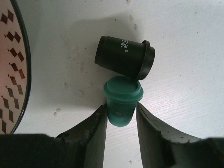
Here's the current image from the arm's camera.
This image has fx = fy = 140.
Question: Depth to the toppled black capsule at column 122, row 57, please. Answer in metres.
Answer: Roughly 0.099 metres from the viewpoint.

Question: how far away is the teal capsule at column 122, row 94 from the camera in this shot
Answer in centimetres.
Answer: Around 11.0 centimetres.

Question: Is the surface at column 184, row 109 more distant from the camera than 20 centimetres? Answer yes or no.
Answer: No

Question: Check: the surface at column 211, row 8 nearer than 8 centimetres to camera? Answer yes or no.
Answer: No

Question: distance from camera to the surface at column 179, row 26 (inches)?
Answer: Roughly 4.4 inches from the viewpoint.

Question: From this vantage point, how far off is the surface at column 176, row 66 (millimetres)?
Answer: It's roughly 127 millimetres from the lens.

